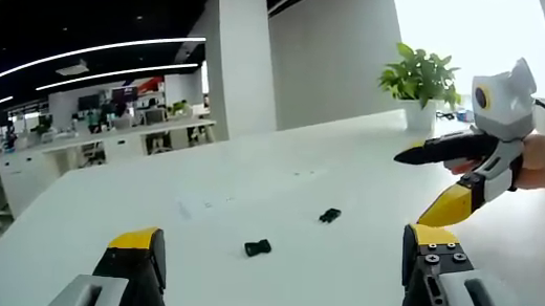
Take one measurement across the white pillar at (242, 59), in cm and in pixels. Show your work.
Real size ≈ 81.0 cm
Edge pixels: (207, 62), (270, 57)
Size in pixels = √((270 - 207)² + (62 - 57)²) = 63 px
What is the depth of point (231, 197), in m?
0.383
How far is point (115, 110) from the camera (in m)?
3.544
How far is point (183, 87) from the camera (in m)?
5.018
